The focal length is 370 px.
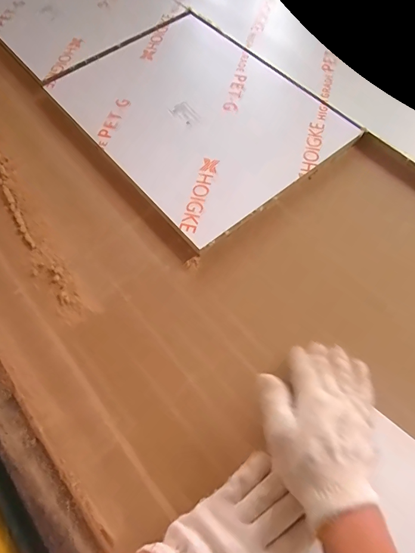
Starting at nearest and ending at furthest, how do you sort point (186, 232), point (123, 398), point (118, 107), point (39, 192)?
point (123, 398)
point (186, 232)
point (39, 192)
point (118, 107)

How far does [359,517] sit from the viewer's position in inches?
11.09

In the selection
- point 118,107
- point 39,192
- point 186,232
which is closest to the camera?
point 186,232

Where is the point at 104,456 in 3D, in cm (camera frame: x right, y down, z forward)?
(-11.4, 20.1, 41.4)

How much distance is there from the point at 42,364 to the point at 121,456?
14.8cm

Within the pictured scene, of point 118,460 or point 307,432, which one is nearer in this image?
point 307,432

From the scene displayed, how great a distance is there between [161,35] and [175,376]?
2.140ft

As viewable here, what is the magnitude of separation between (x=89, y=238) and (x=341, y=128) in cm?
43.1

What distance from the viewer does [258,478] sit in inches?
14.62

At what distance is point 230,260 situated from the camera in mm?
514

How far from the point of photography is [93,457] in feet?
1.352

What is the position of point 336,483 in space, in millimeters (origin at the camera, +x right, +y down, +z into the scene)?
(107, 172, 309)

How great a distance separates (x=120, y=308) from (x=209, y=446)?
0.201 metres

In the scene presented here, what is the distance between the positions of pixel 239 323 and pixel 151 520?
9.27 inches

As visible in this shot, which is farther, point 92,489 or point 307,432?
point 92,489

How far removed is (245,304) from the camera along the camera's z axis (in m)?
0.488

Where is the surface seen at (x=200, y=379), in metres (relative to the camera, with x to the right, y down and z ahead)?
(-0.008, 0.126, 0.454)

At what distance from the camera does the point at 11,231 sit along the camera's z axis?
21.65 inches

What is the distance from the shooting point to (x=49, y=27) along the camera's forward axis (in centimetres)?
80.1

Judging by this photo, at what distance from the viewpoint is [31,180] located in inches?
23.34

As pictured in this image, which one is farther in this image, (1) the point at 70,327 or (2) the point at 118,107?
(2) the point at 118,107

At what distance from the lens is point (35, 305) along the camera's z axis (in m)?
0.495

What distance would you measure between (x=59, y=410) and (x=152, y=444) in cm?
11.4
